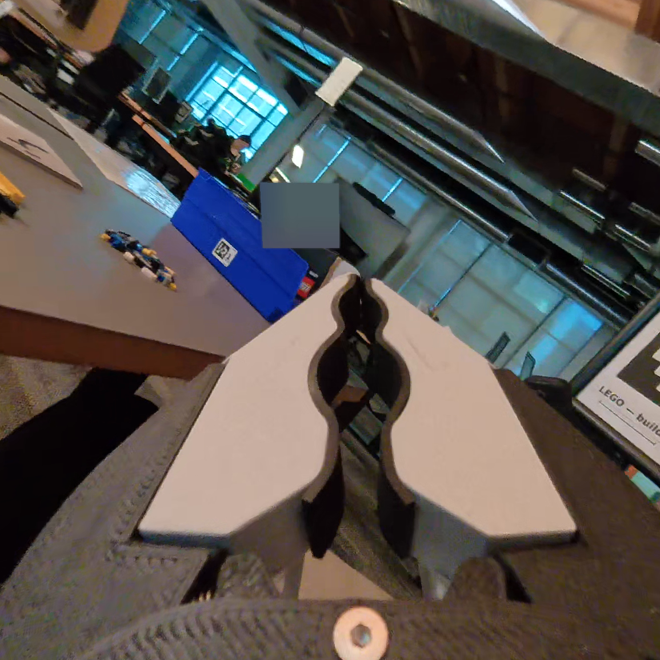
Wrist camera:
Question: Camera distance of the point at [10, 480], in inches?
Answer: 31.0 in

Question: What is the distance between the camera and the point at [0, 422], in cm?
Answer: 119.9 cm

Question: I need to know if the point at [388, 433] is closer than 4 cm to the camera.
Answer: no

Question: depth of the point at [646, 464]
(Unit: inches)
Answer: 24.5 in

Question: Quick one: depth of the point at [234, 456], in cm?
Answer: 7.8 cm

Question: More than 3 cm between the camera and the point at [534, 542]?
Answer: yes

